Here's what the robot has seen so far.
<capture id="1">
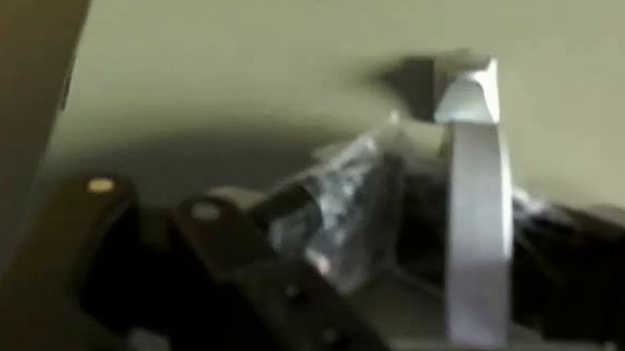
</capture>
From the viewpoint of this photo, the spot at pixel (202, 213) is 12.1 cm away.
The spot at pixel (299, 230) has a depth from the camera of 13.6 cm.
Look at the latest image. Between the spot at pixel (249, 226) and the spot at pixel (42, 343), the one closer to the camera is the spot at pixel (42, 343).
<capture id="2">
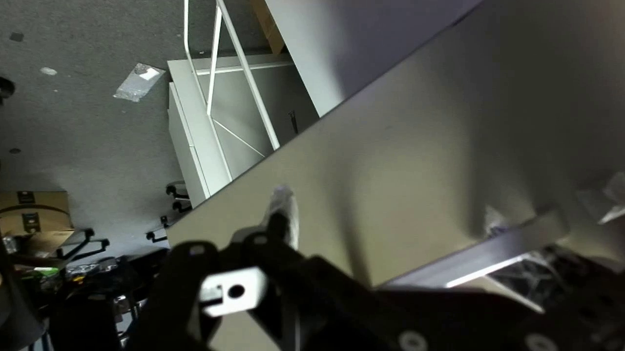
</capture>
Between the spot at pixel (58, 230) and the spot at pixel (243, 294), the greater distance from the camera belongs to the spot at pixel (58, 230).
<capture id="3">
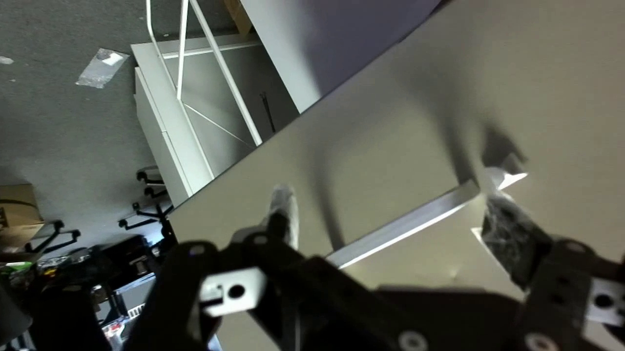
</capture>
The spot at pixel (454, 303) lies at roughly 9.2 cm from the camera.
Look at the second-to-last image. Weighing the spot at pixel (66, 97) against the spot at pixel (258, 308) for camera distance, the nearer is the spot at pixel (258, 308).
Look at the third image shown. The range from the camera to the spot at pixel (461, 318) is 8.7 cm.
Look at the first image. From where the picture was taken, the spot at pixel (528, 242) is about 14.2 cm away.
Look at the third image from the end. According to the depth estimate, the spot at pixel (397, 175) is 15.3 cm from the camera.
